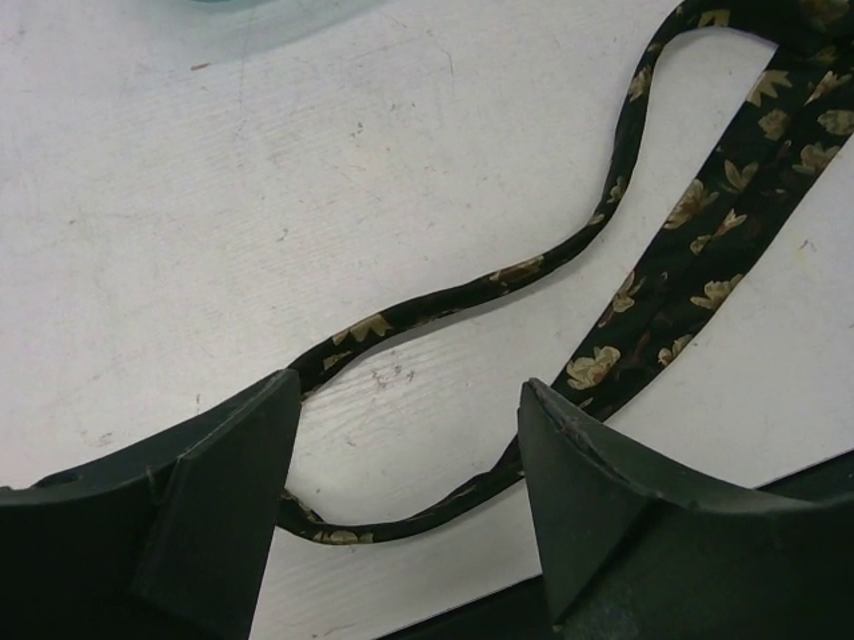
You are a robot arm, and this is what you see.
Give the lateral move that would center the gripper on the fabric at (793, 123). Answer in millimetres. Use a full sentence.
To line the gripper up with the fabric at (793, 123), it needs to move 216 millimetres to the right.
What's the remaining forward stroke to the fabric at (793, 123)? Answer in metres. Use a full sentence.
For the fingertips to be even with the fabric at (793, 123), the arm must advance 0.203 metres.
